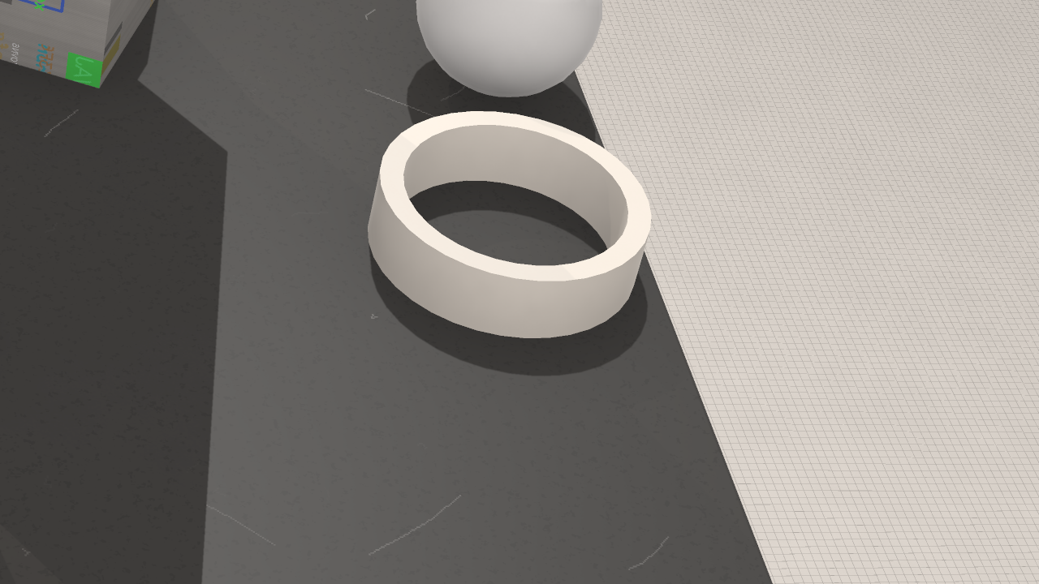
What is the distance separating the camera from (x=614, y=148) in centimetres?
261.1

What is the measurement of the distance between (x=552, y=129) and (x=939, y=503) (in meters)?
1.41

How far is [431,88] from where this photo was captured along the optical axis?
1.00 meters

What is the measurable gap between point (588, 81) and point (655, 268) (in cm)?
28.7

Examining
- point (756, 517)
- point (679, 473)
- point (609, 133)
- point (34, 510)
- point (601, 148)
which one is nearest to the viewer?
point (34, 510)

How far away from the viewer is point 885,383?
7.923 ft

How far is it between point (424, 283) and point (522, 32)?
113mm

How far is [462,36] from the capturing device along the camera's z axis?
0.96m

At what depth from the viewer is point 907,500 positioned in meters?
2.30

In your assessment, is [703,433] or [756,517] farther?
[756,517]

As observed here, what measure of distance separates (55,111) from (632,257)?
204 mm

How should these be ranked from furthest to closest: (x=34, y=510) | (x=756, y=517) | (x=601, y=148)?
(x=756, y=517), (x=601, y=148), (x=34, y=510)

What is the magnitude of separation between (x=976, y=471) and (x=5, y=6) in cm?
153.0

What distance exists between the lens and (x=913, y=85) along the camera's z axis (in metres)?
2.81

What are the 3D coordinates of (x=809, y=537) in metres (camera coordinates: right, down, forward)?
(0.234, 0.198, 2.237)

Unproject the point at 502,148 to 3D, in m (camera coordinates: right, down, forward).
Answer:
(-0.006, -0.050, 0.953)

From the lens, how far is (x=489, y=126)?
0.95 metres

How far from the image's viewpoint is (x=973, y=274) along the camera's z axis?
2.57 m

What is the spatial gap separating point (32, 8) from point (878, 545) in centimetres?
141.4

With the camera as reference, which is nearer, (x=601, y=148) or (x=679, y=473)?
(x=679, y=473)

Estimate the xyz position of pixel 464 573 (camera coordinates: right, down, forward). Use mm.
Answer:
(-16, 82, 807)

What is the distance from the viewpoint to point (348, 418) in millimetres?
850

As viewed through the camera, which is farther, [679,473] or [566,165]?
[566,165]
